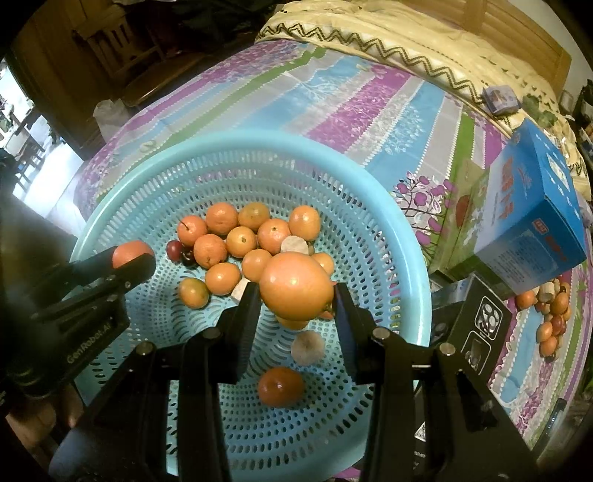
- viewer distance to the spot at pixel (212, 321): 24.1 centimeters.
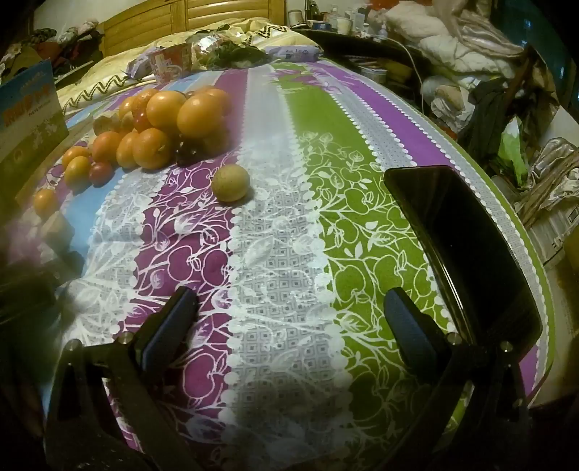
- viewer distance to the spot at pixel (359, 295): 10.0 centimeters.
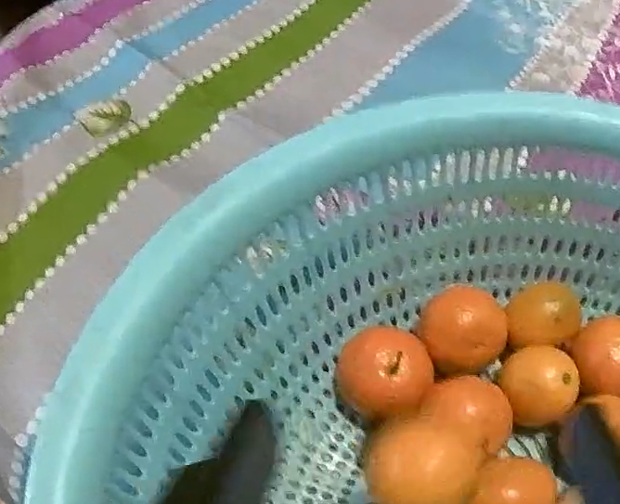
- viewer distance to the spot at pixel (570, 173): 23.5 centimeters.
